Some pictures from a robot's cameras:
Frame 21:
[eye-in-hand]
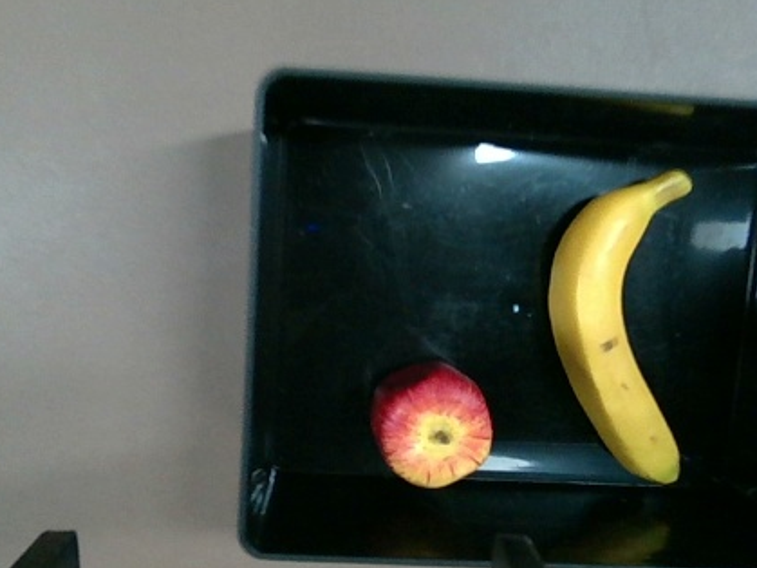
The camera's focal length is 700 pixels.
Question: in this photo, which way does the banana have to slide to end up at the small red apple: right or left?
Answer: left

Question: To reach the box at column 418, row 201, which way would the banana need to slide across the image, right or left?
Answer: left

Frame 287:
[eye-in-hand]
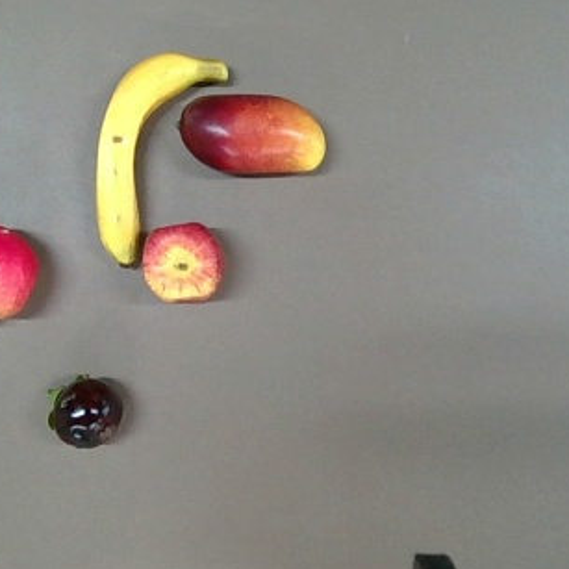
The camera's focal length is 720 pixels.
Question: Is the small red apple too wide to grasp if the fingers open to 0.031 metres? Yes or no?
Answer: yes

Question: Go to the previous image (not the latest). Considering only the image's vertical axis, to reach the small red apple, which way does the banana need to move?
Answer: down

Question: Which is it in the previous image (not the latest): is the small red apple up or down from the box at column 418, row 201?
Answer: down

